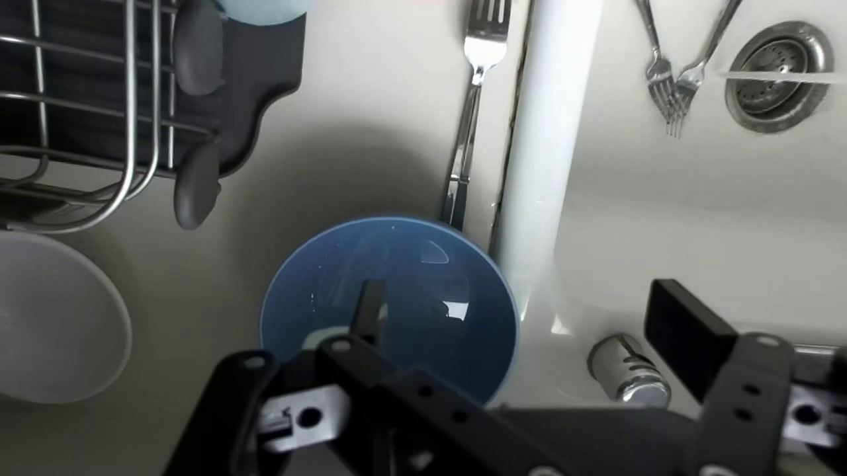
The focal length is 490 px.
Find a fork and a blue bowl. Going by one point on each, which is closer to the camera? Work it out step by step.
Fork: at (486, 34), depth: about 30.9 cm
Blue bowl: at (448, 315), depth: about 37.4 cm
Compare the depths: 30.9 < 37.4
Answer: fork
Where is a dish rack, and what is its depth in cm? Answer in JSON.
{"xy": [22, 189], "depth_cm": 26.5}
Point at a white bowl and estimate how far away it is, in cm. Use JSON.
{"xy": [66, 329], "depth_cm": 36.5}
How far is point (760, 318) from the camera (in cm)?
57.4
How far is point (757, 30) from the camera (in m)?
0.492
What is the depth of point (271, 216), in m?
0.353
